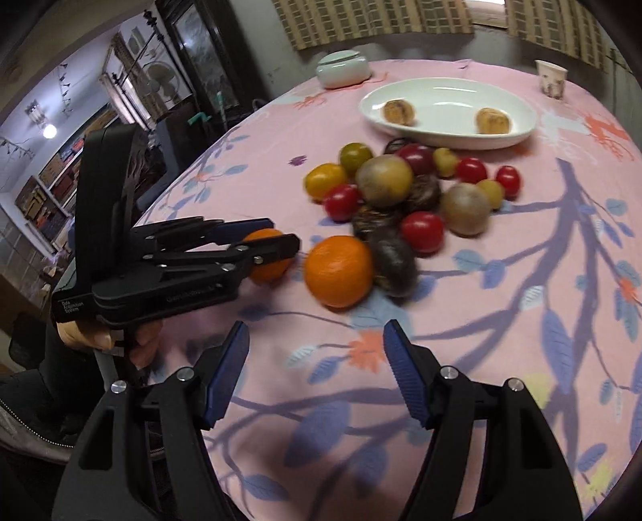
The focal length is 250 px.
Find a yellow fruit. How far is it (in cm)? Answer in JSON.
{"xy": [326, 176], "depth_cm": 21.6}
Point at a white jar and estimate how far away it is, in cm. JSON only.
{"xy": [340, 69], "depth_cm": 45.0}
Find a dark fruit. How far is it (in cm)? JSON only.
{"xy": [393, 255], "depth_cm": 13.3}
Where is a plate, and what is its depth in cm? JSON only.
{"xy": [446, 106], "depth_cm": 28.5}
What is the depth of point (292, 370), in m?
0.147
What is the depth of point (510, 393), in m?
0.055
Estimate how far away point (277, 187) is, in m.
0.286
